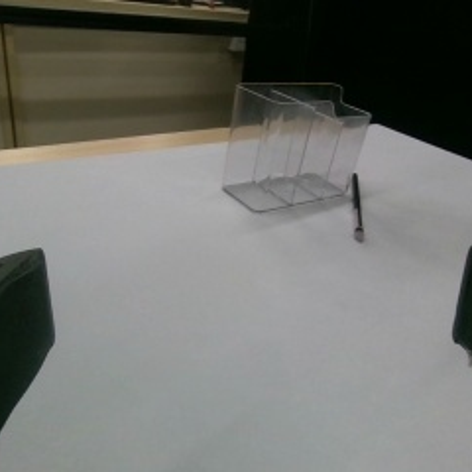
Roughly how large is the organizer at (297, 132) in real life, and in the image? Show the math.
Physical span ≈ 12.4 cm
Edge pixels: (290, 205), (305, 82)
Span in the image = √((305 - 290)² + (205 - 82)²) = 124 px
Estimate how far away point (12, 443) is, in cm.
17.9
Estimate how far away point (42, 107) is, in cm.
143.5
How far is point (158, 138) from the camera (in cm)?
58.5
